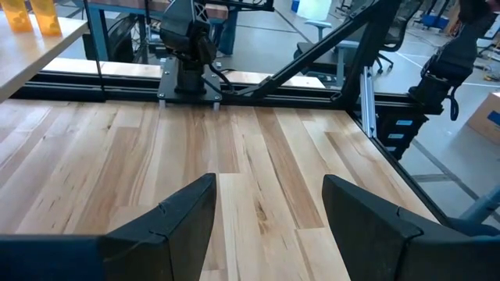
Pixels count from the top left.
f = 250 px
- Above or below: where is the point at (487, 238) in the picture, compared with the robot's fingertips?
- Below
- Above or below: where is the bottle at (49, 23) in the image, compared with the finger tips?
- Above
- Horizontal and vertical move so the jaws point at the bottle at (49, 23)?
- Left by 274 millimetres and up by 90 millimetres
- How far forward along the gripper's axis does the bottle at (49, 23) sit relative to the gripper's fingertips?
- About 262 millimetres
